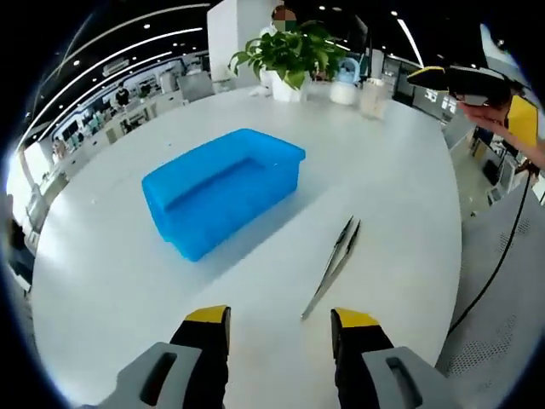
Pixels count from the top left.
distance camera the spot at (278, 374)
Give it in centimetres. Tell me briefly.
About 10.0 cm.

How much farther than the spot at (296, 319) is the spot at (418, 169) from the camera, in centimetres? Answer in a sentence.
It's 15.0 cm deeper.

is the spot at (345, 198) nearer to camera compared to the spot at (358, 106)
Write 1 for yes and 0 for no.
1

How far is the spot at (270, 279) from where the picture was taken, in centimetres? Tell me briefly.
Roughly 15.4 cm from the viewpoint.

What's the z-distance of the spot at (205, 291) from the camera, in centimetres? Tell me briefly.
Maybe 14.4 cm.

